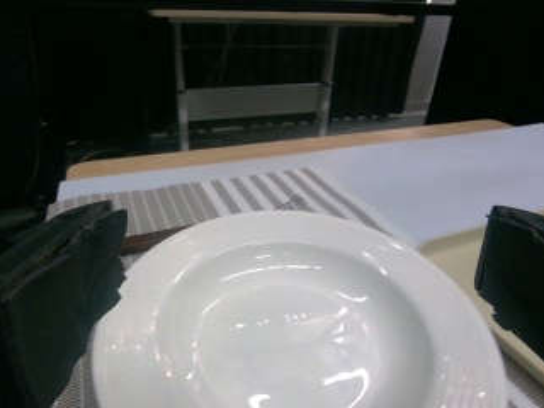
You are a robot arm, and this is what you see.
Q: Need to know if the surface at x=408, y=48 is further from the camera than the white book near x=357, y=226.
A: This photo doesn't show any white book.
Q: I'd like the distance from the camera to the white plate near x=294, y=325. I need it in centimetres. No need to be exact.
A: 23 centimetres
